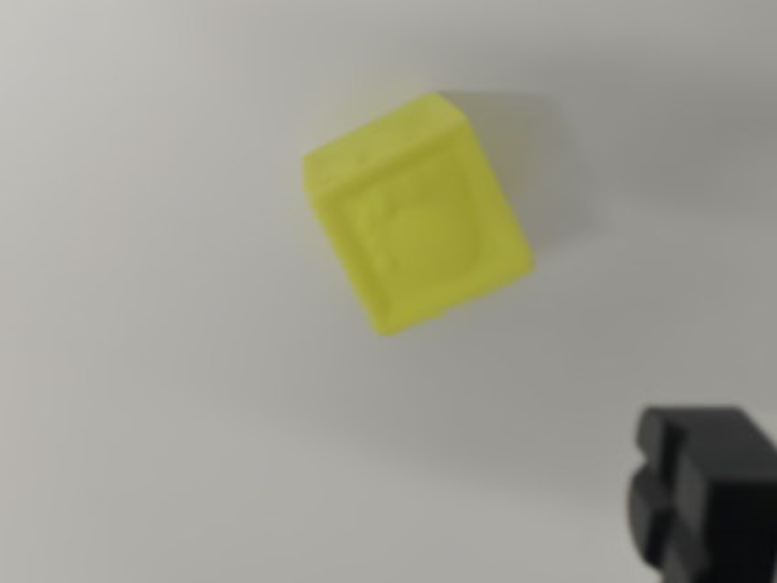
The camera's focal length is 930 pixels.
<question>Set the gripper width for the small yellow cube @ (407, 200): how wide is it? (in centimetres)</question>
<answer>5.3 cm</answer>
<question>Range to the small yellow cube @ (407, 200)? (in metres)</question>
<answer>0.287 m</answer>
